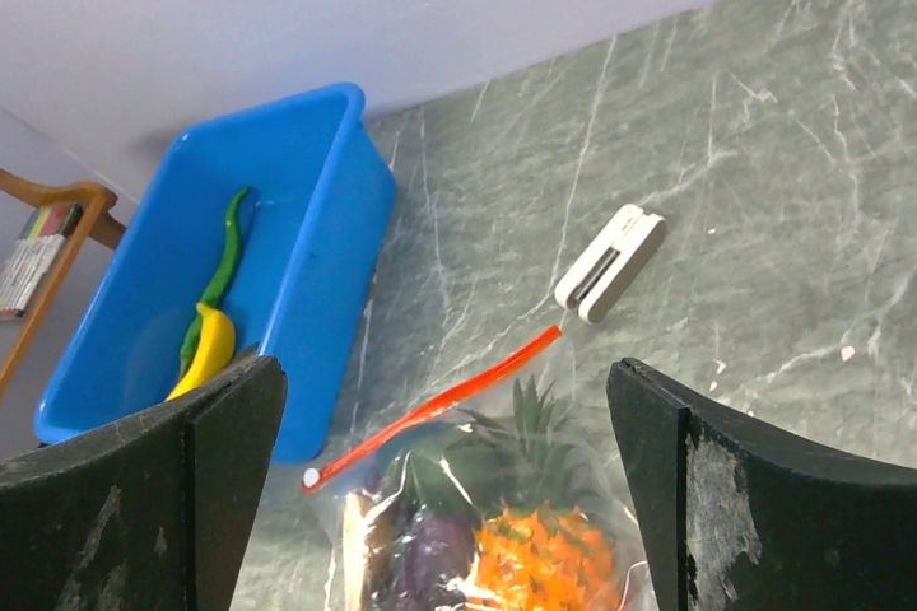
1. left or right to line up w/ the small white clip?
right
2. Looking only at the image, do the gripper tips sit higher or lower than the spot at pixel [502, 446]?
higher
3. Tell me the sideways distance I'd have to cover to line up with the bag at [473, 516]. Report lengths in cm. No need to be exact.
1 cm right
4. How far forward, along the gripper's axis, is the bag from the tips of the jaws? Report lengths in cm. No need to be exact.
3 cm
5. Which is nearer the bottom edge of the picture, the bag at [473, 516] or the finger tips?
the bag at [473, 516]
